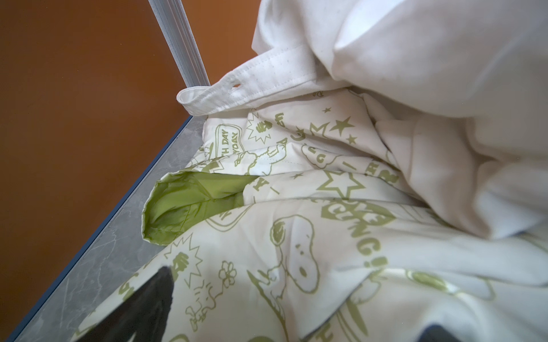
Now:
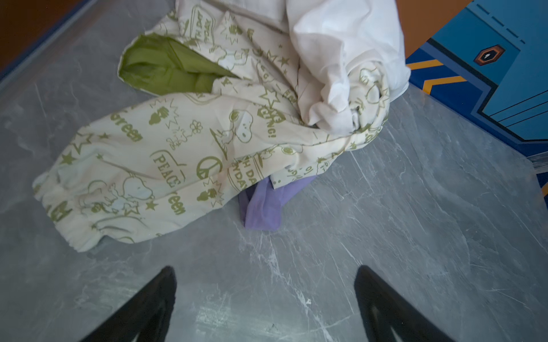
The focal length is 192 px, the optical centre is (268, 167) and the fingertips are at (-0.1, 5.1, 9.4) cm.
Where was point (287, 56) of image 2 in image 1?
[344, 116]
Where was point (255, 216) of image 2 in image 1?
out of view
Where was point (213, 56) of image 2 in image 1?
[241, 167]
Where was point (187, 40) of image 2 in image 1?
[206, 165]
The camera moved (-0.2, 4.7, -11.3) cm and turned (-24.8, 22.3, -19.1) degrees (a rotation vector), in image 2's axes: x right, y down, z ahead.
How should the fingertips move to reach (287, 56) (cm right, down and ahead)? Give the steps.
In image 1: (344, 116)
Lens distortion: small, but non-square pixels can throw off triangulation
Estimated depth ≈ 22.7 cm
Right of the camera ≈ 2.2 cm
Down from the camera ≈ -12.3 cm
From the fingertips = (right, down, depth) − fingertips = (2.2, -12.3, 22.7) − (-0.1, 5.1, 9.4) = (2.3, -17.4, 13.3) cm
Is that point where the fingertips would close? no
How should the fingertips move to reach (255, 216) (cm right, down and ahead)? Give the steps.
In image 1: out of view, so can't triangulate
Estimated depth ≈ 22.7 cm
Right of the camera ≈ -1.5 cm
Down from the camera ≈ 5.3 cm
From the fingertips = (right, down, depth) − fingertips = (-1.5, 5.3, 22.7) − (-0.1, 5.1, 9.4) = (-1.4, 0.2, 13.3) cm
Is that point where the fingertips would close? no
